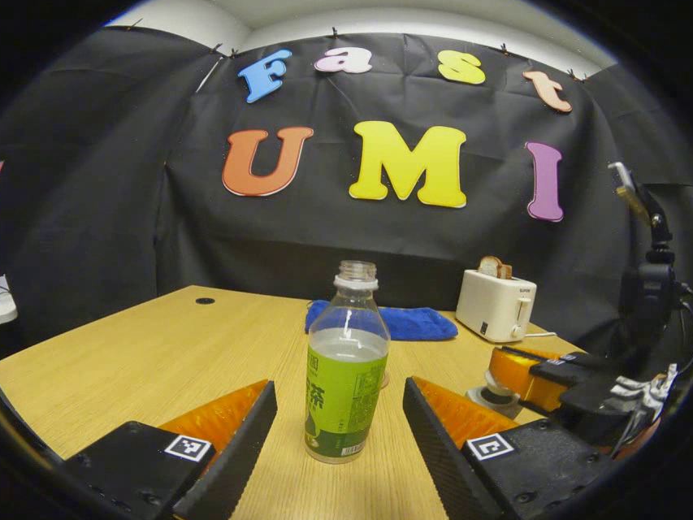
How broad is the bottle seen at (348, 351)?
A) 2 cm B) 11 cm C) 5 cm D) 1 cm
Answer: C
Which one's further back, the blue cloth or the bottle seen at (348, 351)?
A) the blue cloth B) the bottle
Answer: A
